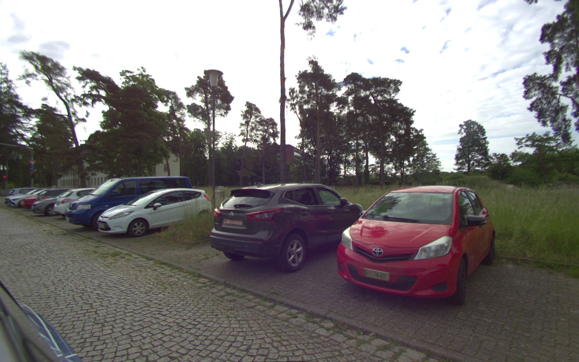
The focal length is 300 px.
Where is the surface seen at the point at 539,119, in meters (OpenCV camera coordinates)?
(30.98, -7.11, 36.66)

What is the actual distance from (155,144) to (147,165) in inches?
154

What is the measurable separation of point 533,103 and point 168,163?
232ft

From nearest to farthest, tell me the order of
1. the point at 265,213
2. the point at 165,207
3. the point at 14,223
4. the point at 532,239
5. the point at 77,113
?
the point at 265,213 < the point at 532,239 < the point at 165,207 < the point at 14,223 < the point at 77,113

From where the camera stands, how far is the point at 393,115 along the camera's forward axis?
163ft

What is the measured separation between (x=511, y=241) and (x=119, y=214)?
10385 mm

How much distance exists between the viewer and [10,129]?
192ft

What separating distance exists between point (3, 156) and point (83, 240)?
69.3 metres

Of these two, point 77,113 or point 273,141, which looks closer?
point 77,113

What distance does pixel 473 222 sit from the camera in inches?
168

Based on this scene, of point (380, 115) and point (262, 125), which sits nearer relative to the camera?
point (380, 115)

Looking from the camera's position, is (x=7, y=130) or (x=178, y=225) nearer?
(x=178, y=225)

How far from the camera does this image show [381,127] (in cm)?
4946

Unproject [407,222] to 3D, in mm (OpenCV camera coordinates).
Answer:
(1714, 579, 4209)

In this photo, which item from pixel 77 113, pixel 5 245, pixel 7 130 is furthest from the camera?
pixel 7 130

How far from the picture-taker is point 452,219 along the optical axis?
4042 millimetres

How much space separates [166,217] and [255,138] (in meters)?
63.3

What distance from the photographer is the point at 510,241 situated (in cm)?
647

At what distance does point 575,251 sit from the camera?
5.62 metres

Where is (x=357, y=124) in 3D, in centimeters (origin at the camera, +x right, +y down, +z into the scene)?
(1187, -891, 4938)

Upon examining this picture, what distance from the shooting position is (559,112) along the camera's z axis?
1402 inches

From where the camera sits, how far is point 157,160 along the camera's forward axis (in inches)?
1812

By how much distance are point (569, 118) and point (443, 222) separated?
147ft
